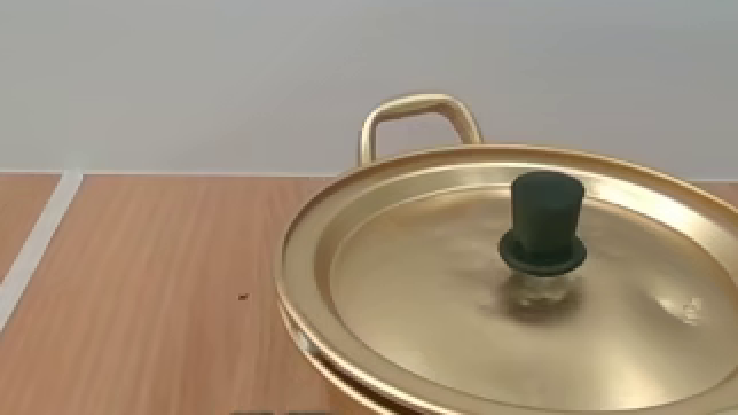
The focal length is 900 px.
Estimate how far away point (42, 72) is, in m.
0.465
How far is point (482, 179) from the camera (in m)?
0.348
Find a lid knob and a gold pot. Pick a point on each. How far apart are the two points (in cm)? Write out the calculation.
Lid knob: at (542, 246), depth ≈ 27.8 cm
Gold pot: at (553, 333), depth ≈ 25.7 cm
Offset in the image plane ≈ 2.5 cm
Depth offset = 27.8 - 25.7 = 2.1 cm
Straight-line distance = sqrt(offset in the image plane^2 + depth offset^2) = sqrt(2.5^2 + 2.1^2) = 3.3 cm
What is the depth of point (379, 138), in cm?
48.7
